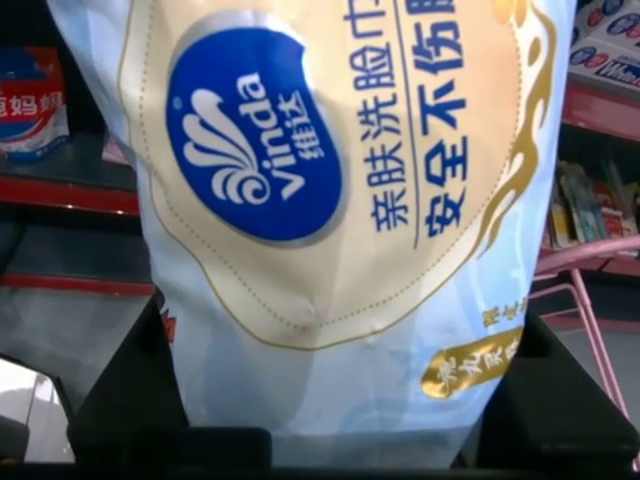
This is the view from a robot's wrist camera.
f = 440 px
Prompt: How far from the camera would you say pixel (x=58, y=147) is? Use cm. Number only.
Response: 66.5

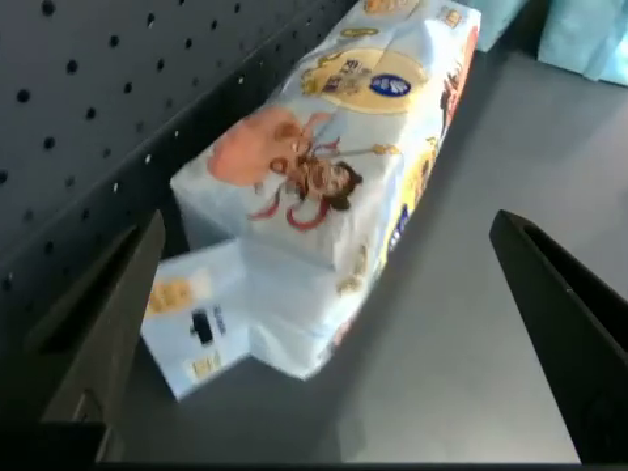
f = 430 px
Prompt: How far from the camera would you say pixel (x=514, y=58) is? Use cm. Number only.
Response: 42.5

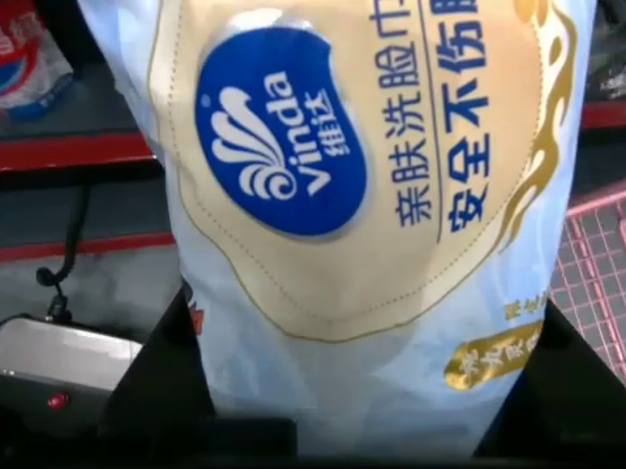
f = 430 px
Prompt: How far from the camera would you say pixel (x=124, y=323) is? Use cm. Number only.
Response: 93.1

